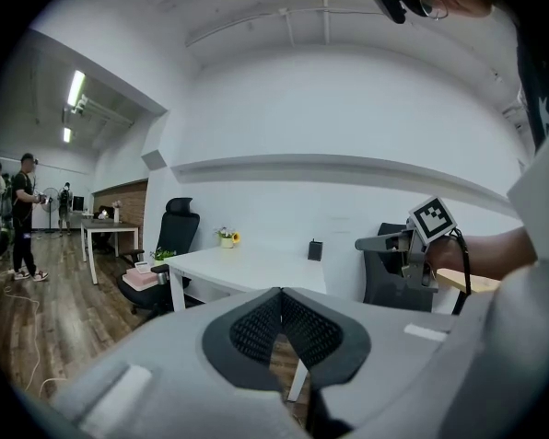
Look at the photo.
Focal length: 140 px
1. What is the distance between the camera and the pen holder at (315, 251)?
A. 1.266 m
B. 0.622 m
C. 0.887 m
C
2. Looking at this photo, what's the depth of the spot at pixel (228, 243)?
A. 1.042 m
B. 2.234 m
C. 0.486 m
A
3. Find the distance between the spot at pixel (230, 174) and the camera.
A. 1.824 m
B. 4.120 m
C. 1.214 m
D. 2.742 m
C
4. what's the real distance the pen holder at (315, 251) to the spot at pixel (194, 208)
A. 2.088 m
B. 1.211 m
B
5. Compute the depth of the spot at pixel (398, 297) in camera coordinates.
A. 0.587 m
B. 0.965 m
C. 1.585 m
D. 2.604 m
A
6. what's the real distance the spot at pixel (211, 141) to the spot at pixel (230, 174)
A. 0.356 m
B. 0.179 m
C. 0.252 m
A
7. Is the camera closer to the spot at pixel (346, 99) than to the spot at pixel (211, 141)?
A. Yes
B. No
A
